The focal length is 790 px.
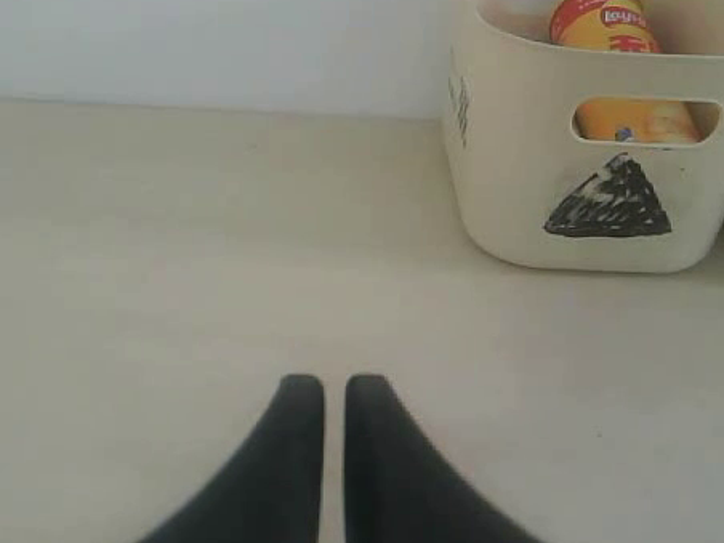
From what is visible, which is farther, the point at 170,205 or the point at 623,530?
the point at 170,205

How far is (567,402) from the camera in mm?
402

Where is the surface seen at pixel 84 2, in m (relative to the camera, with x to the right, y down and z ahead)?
(-0.221, -0.214, 0.620)

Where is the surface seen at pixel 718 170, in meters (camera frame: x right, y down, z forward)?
(0.200, -0.057, 0.449)

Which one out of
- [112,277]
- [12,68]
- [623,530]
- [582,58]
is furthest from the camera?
[12,68]

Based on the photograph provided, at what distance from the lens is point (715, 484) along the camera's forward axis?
1.190ft

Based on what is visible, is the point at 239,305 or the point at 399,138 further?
the point at 399,138

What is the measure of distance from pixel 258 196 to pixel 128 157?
121mm

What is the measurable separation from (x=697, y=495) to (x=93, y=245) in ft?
1.218

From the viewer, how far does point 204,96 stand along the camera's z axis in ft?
2.202

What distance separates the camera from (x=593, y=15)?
571 millimetres

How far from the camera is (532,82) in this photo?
0.418m

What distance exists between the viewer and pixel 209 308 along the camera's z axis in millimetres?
454

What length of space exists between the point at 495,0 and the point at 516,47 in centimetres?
23.3

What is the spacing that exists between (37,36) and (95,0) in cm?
6.0

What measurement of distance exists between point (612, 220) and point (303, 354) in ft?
0.649

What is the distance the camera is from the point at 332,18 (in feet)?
2.077

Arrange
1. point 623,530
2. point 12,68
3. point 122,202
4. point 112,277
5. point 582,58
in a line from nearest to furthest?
point 623,530
point 582,58
point 112,277
point 122,202
point 12,68

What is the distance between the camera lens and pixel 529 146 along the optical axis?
0.442 metres

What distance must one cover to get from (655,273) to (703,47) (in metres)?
0.170

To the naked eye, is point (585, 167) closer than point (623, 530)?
No

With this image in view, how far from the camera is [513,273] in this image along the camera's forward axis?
496 millimetres

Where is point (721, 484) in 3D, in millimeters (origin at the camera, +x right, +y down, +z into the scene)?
(160, 95, 363)
